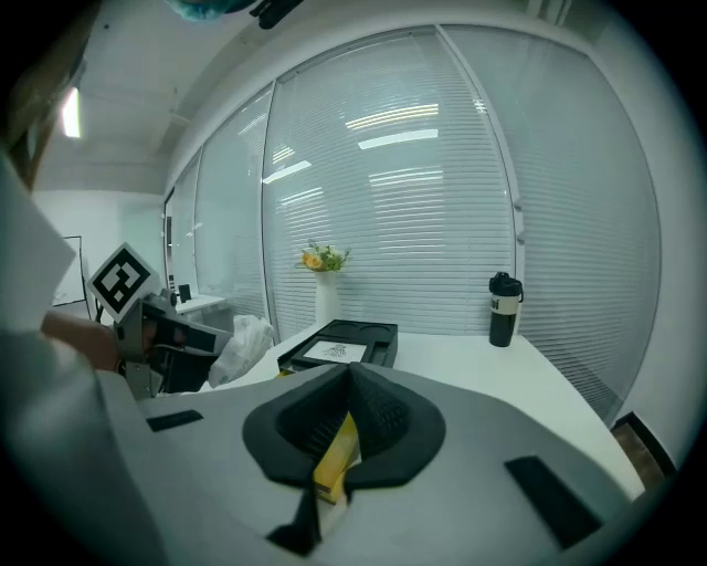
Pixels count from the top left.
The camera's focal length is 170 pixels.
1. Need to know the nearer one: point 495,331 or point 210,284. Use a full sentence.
Between point 495,331 and point 210,284, the one that comes first in depth is point 495,331.
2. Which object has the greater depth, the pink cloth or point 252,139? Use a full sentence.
I can't spot any pink cloth.
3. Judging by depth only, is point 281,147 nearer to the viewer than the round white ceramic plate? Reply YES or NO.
The camera can't see the round white ceramic plate from here.
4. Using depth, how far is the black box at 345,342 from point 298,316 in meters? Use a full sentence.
The estimated distance from point 298,316 to the black box at 345,342 is 0.492 metres.
